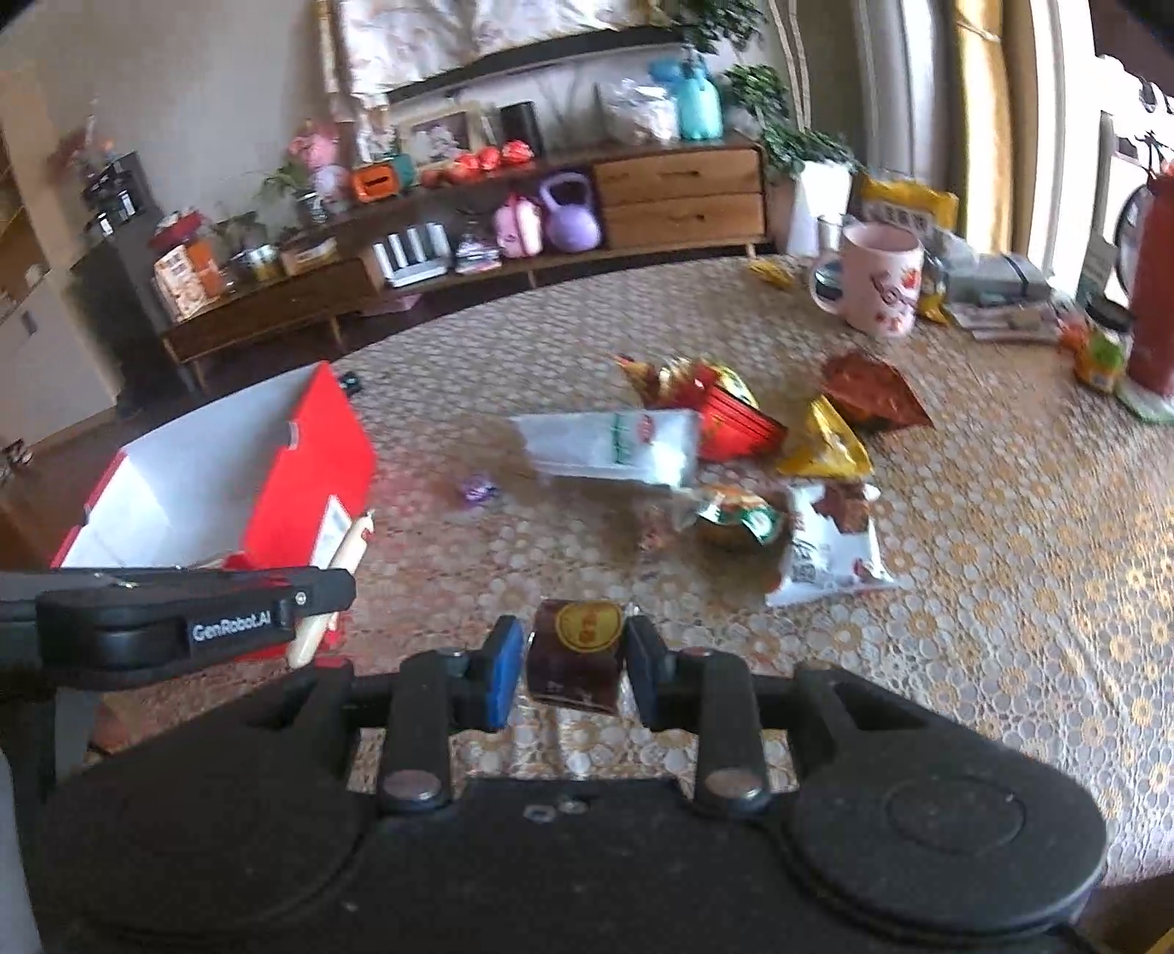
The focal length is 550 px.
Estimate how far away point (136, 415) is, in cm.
217.1
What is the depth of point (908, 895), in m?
0.034
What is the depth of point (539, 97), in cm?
155.1
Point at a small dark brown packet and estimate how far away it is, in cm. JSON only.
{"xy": [577, 654], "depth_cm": 13.2}
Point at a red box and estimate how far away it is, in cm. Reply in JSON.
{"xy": [309, 470], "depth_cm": 35.1}
